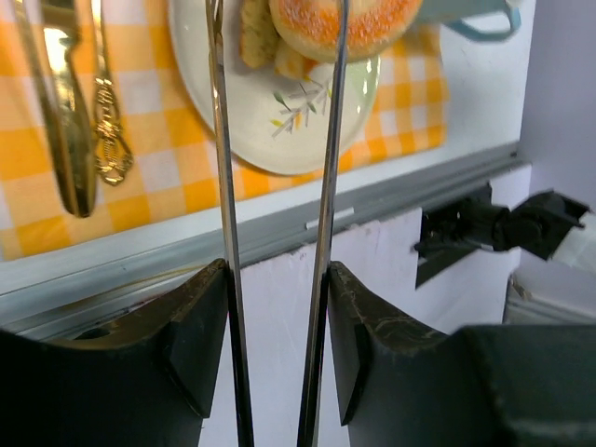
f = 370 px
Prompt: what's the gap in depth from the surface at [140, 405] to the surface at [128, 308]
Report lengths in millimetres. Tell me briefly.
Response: by 201mm

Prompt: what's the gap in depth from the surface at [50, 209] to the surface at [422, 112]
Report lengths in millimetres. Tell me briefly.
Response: by 204mm

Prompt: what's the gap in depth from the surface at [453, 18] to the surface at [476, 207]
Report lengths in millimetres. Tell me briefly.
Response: by 186mm

